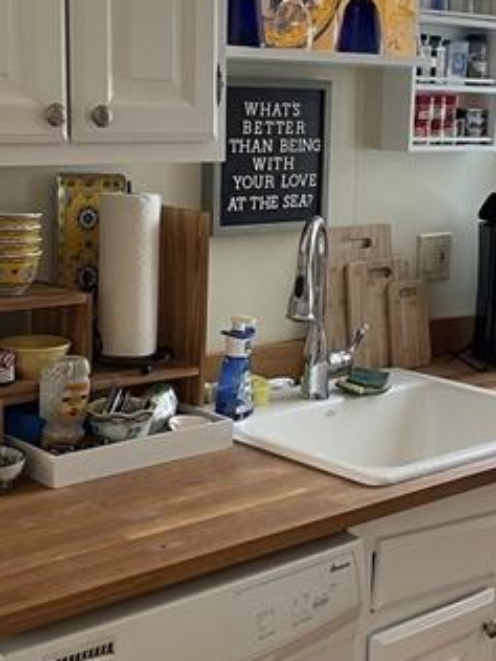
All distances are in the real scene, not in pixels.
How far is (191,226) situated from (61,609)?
86 centimetres

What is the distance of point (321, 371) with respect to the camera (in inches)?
99.6

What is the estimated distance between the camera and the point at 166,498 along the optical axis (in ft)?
6.35

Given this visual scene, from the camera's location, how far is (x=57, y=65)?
190cm

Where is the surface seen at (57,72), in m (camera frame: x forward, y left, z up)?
(1.90, 0.29, 0.40)

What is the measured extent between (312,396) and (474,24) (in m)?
0.96

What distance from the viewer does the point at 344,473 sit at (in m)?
2.04

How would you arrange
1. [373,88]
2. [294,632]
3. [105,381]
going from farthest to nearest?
[373,88], [105,381], [294,632]

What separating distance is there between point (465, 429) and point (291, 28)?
36.1 inches

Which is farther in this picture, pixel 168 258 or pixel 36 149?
pixel 168 258

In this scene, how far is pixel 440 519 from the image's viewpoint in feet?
6.77

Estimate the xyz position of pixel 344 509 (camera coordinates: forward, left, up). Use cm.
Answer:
(189, -15, -27)

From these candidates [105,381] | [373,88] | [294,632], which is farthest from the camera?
[373,88]

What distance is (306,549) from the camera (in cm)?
187

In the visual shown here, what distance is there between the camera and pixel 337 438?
8.28ft

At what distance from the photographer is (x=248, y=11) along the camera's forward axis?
2312mm

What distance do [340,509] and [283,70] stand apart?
3.52 feet

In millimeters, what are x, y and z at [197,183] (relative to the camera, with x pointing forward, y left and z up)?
(2479, 100, 297)

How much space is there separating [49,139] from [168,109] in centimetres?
24

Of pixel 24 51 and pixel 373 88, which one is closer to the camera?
pixel 24 51

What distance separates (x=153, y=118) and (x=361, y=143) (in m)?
0.83

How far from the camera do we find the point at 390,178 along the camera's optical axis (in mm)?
2840
